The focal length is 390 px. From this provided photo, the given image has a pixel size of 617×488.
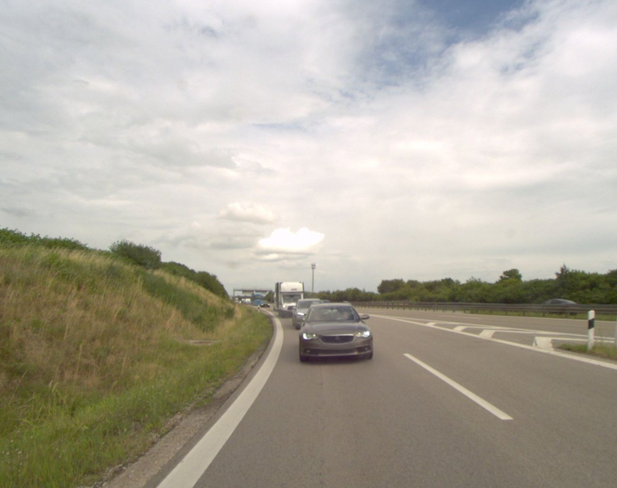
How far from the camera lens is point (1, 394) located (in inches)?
284

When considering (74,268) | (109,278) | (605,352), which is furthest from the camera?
(109,278)

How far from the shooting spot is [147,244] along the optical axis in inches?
2579

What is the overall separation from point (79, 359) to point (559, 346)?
43.5 ft

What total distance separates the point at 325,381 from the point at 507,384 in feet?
11.5

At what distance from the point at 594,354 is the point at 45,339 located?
13.5 m

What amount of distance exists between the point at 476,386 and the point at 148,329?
42.5 feet

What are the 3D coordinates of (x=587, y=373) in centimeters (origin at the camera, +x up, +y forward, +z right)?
(-259, 731, 570)

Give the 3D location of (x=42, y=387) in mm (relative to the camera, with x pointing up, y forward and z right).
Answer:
(-2892, 7933, -5327)

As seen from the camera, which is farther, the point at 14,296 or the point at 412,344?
the point at 412,344

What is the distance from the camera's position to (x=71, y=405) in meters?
7.36

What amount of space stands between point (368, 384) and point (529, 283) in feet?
184

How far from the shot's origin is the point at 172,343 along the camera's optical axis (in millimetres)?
14458

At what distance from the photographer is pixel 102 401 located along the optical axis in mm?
8046

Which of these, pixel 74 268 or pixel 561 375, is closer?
pixel 561 375

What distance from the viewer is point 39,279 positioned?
532 inches

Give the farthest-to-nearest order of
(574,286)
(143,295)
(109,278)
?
(574,286)
(143,295)
(109,278)

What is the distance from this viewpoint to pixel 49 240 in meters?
34.2

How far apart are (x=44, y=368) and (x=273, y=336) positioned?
423 inches

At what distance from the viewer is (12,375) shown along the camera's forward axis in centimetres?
768

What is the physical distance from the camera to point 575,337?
13.3 m

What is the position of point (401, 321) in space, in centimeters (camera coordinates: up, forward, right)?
(-509, 2506, 622)

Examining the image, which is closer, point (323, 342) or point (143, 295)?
point (323, 342)
